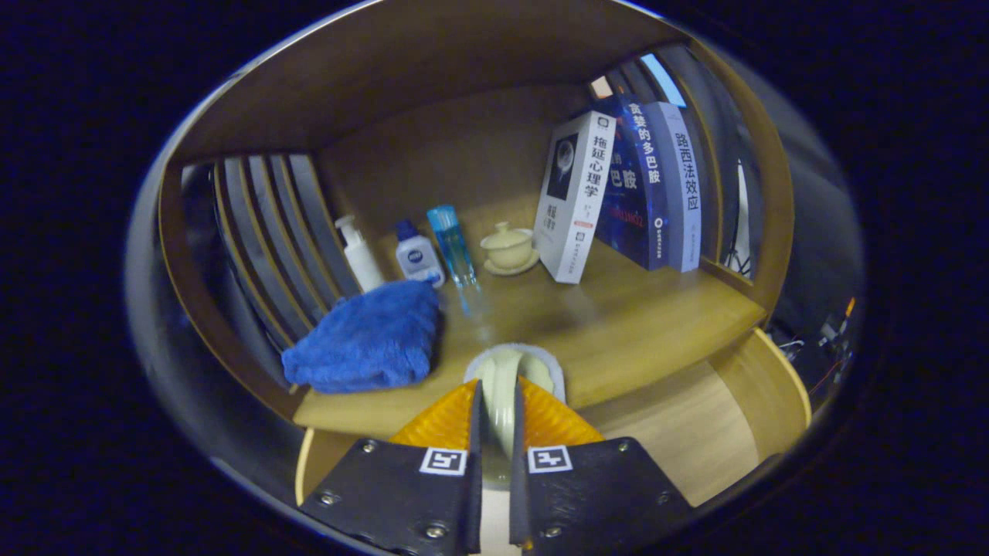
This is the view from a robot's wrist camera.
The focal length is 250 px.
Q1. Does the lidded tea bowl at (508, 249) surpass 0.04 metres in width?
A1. yes

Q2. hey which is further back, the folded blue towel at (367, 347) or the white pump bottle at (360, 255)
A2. the white pump bottle

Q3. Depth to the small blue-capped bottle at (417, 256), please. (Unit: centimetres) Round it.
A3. 38 centimetres

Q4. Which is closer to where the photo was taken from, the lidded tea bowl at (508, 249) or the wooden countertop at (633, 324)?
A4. the wooden countertop

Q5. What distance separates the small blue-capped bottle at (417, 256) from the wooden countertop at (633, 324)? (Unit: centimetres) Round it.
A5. 32 centimetres

